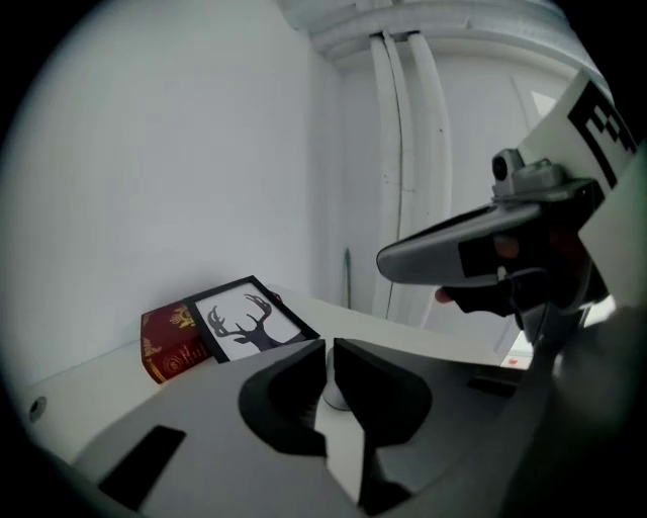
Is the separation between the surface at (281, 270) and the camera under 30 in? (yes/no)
yes
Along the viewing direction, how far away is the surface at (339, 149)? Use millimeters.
730 mm.
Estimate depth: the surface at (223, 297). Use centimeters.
About 25 cm.
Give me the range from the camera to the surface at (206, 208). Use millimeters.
296 mm.
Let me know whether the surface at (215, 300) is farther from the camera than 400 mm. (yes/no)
no
